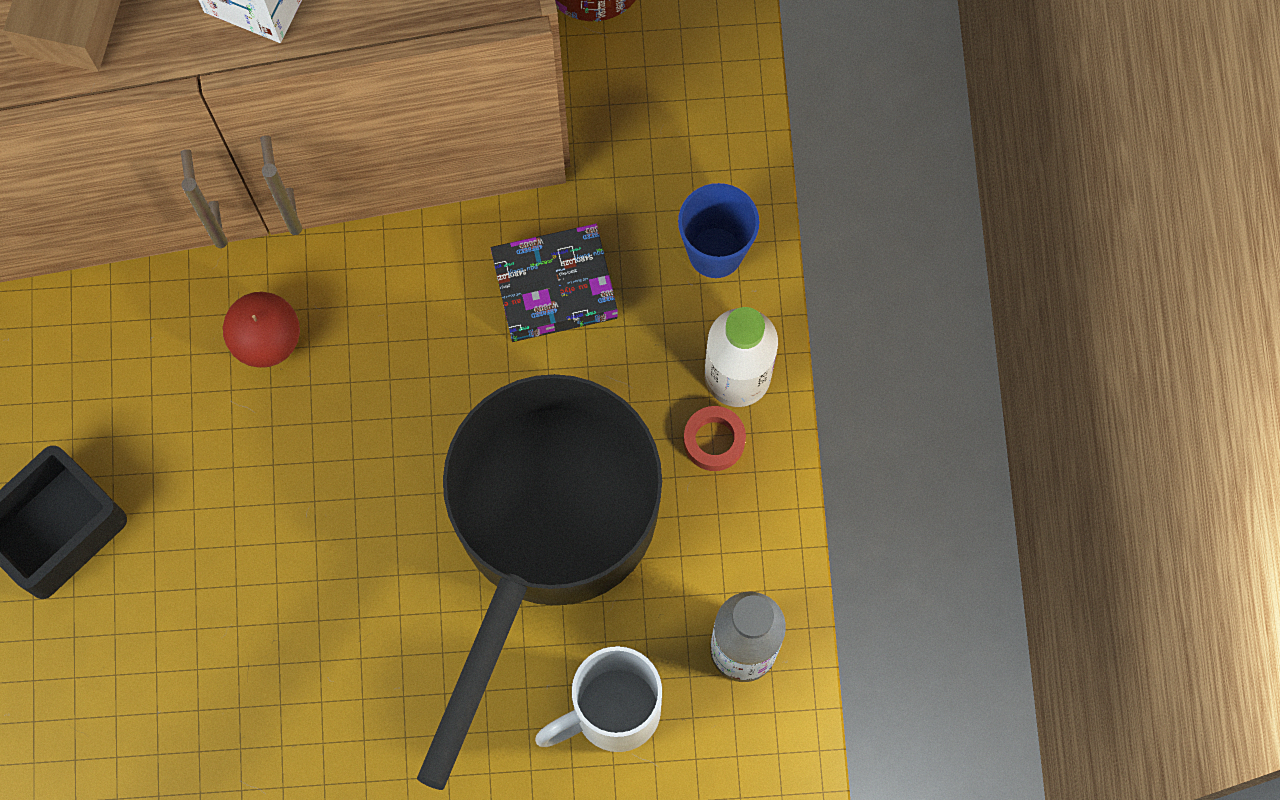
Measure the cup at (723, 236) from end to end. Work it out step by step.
True span ≈ 7.2 cm
Opposite edges: (706, 185), (734, 269)
Apparent span = sqrt((734 - 706)^2 + (269 - 185)^2) = 89 px
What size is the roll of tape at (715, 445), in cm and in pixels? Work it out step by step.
True span ≈ 5.3 cm
Opposite edges: (715, 406), (715, 470)
Apparent span = 470 - 406 = 64 px
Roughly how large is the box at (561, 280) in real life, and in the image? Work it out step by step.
True span ≈ 8.9 cm
Opposite edges: (501, 294), (607, 270)
Apparent span = sqrt((607 - 501)^2 + (294 - 270)^2) = 109 px
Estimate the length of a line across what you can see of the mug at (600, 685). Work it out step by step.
True span ≈ 7.2 cm
Opposite edges: (596, 745), (603, 649)
Apparent span = sqrt((603 - 596)^2 + (745 - 649)^2) = 96 px
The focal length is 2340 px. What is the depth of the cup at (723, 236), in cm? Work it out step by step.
Distance from the camera = focal length * true span / apparent span = 2340 * 7.2 / 89 = 189.3 cm
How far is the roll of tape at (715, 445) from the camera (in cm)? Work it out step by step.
Distance from the camera = focal length * true span / apparent span = 2340 * 5.3 / 64 = 193.8 cm
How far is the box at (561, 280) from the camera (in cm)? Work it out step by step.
Distance from the camera = focal length * true span / apparent span = 2340 * 8.9 / 109 = 191.1 cm
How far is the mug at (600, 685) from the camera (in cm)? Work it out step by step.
Distance from the camera = focal length * true span / apparent span = 2340 * 7.2 / 96 = 175.5 cm
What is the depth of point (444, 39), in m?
1.658
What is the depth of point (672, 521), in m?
1.898
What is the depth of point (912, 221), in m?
2.748
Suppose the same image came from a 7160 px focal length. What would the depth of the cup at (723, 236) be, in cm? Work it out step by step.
Distance from the camera = focal length * true span / apparent span = 7160 * 7.2 / 89 = 579.2 cm
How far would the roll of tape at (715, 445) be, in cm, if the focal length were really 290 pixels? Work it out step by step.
Distance from the camera = focal length * true span / apparent span = 290 * 5.3 / 64 = 24.0 cm
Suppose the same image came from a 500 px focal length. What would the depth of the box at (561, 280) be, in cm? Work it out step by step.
Distance from the camera = focal length * true span / apparent span = 500 * 8.9 / 109 = 40.8 cm
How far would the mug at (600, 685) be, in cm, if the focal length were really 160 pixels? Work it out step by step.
Distance from the camera = focal length * true span / apparent span = 160 * 7.2 / 96 = 12.0 cm
